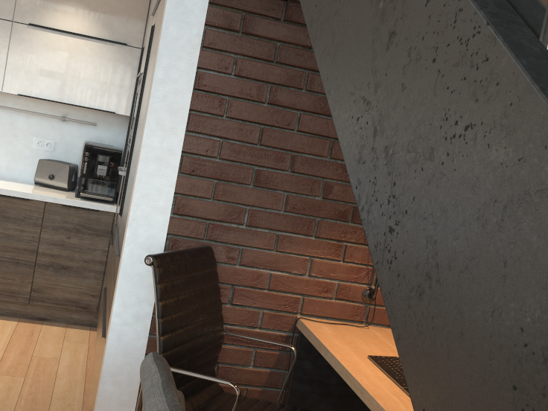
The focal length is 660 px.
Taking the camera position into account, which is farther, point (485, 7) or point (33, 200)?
point (33, 200)

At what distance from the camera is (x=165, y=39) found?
2.51m

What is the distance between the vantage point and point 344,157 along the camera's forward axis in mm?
836

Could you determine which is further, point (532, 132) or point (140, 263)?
point (140, 263)

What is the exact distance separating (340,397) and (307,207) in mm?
834

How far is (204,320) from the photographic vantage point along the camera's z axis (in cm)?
248

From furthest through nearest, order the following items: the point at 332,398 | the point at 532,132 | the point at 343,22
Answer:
the point at 332,398 > the point at 343,22 > the point at 532,132

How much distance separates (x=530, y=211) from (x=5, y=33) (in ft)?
14.5

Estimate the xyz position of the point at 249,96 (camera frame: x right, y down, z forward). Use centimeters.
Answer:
(-10, -43, 262)

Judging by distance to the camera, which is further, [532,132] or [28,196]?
[28,196]

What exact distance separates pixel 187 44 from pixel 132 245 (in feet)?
2.67

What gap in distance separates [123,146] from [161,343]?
2925 mm

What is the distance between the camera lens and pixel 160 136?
255 centimetres

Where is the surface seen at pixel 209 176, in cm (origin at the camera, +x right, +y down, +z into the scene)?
(-26, -12, 262)

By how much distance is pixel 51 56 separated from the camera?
4.35 m

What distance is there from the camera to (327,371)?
283 centimetres

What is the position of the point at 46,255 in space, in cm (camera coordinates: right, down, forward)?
(-149, 33, 426)

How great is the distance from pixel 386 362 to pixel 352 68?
1.67m

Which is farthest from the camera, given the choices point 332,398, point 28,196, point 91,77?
point 91,77

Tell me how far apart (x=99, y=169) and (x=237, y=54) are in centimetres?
206

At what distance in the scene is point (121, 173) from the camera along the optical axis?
380cm

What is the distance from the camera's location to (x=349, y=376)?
7.17 feet

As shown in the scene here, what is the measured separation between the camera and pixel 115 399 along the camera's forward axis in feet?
8.68
